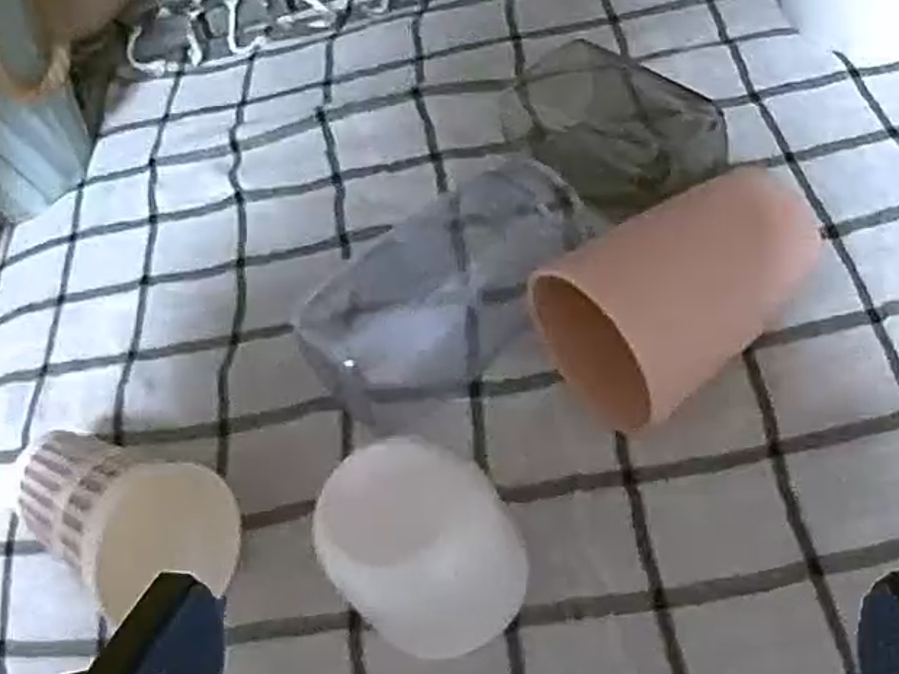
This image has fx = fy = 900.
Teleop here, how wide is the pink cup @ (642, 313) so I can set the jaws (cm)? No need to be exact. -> 6 cm
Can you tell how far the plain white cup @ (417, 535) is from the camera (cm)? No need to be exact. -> 28 cm
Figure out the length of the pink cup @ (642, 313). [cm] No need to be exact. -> 12 cm
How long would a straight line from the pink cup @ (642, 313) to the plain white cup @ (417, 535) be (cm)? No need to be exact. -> 11 cm
